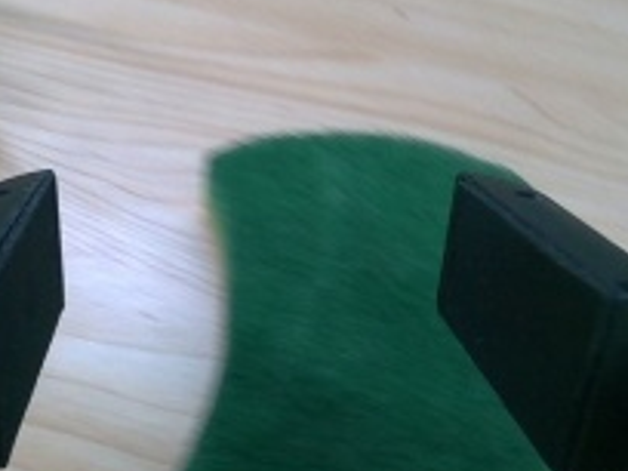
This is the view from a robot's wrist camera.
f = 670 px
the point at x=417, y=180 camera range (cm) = 15.7
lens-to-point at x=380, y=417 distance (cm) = 13.0
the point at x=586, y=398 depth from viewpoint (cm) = 7.8
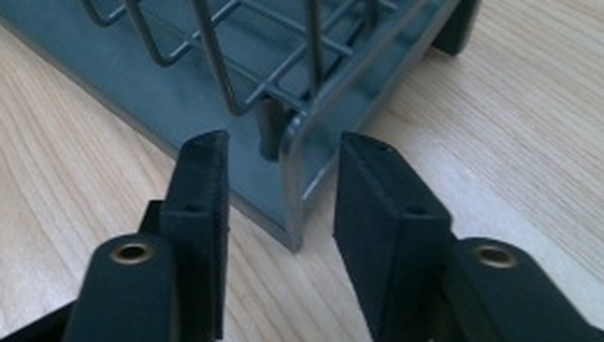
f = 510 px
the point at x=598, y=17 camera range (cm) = 19.1
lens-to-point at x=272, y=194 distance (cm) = 14.0
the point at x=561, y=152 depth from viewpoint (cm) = 16.5
